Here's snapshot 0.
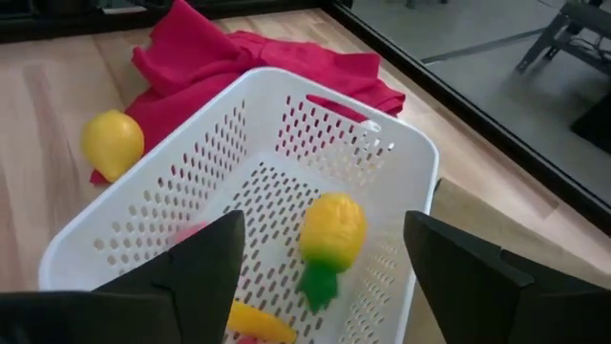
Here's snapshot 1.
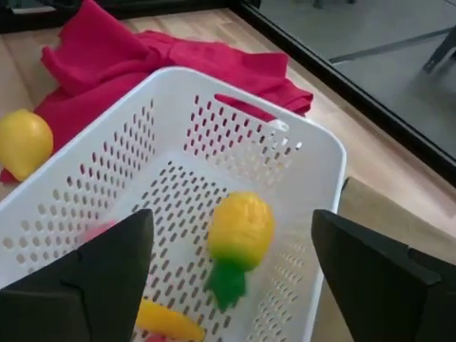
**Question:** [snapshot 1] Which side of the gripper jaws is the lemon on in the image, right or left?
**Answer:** left

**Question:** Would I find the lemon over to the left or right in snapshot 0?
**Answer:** left

